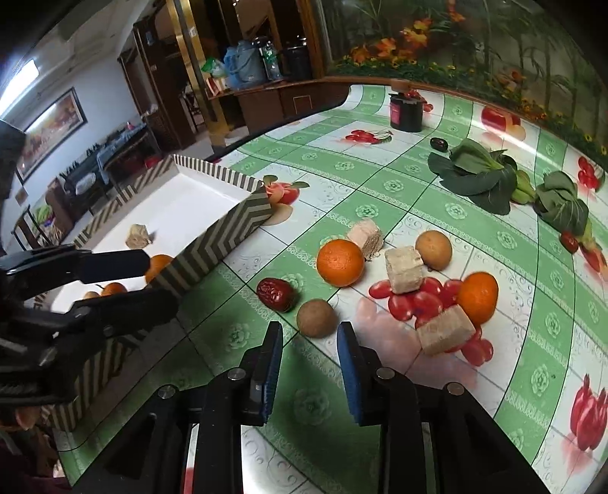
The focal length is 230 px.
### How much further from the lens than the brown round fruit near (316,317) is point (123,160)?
It's 241.2 centimetres deeper.

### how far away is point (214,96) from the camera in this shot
Its depth is about 139.4 centimetres.

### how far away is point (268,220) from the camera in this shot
Roughly 21.4 centimetres.

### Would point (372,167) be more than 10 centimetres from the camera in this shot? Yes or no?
yes

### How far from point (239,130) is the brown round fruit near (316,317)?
Approximately 206.9 centimetres.

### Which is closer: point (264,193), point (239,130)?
Going with point (264,193).

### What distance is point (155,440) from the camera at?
That's 4.2 centimetres.

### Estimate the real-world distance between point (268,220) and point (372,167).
About 13.6 centimetres, straight-line.

